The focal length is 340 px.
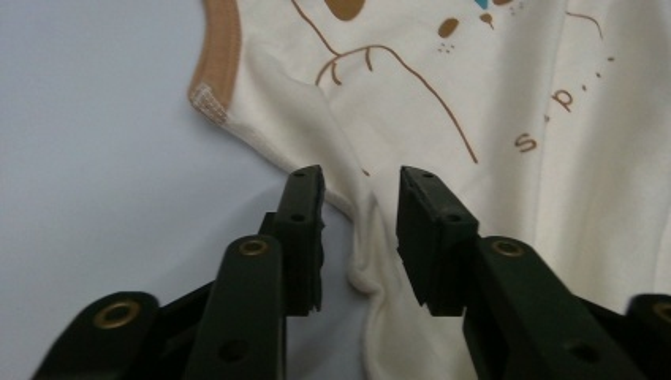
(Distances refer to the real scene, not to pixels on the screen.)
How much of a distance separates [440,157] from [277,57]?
7.2 cm

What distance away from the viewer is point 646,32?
171 mm

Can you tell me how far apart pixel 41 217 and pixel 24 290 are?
2.2cm

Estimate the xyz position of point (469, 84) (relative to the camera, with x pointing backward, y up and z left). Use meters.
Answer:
(-0.142, 0.044, -0.055)

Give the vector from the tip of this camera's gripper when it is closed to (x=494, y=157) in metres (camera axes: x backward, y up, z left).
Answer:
(-0.010, 0.019, -0.048)

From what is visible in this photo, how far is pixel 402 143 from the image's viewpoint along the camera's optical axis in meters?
0.124

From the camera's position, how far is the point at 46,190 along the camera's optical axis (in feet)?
0.355

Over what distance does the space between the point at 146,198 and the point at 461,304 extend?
99 millimetres

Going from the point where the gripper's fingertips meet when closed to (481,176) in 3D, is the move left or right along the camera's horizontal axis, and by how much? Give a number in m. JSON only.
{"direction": "right", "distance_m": 0.042}

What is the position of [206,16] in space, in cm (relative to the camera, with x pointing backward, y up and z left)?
(-14.5, 7.4, 5.5)

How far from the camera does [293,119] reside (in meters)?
0.116

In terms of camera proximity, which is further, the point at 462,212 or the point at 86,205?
the point at 86,205

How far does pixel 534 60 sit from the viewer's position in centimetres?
14.3

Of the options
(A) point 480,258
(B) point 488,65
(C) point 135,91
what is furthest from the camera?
(B) point 488,65

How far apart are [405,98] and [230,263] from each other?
96 mm

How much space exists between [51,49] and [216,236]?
10.0 cm

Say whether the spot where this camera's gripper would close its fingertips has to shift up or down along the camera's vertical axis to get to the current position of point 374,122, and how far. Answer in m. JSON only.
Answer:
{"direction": "up", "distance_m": 0.032}

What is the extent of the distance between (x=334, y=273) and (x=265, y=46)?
0.090 m

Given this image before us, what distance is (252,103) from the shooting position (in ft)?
0.380

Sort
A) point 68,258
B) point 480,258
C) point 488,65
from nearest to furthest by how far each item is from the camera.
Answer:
point 480,258
point 68,258
point 488,65

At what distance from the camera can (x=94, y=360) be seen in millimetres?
50

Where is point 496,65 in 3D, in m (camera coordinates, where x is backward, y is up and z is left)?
(-0.149, 0.054, -0.070)

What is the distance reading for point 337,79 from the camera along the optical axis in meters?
0.133

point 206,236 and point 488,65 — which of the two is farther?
point 488,65

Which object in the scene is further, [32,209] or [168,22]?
[168,22]

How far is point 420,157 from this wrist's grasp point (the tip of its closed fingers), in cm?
2.9

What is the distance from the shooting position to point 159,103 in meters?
0.126
